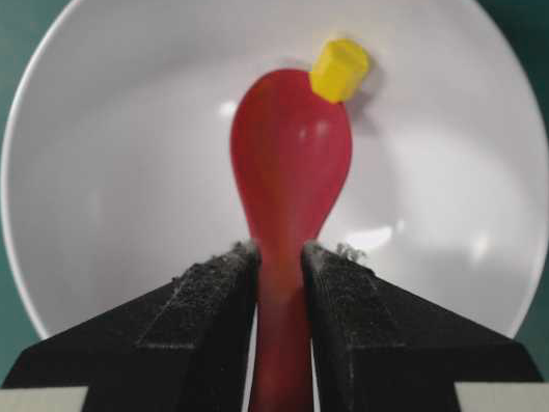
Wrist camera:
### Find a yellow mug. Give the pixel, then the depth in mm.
not in view

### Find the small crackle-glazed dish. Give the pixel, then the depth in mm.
not in this picture

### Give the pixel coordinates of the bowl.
[99, 181]

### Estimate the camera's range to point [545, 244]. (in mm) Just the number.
181

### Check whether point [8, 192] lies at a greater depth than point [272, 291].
yep

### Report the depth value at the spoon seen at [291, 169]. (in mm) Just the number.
186

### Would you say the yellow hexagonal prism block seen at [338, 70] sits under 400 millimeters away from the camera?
yep

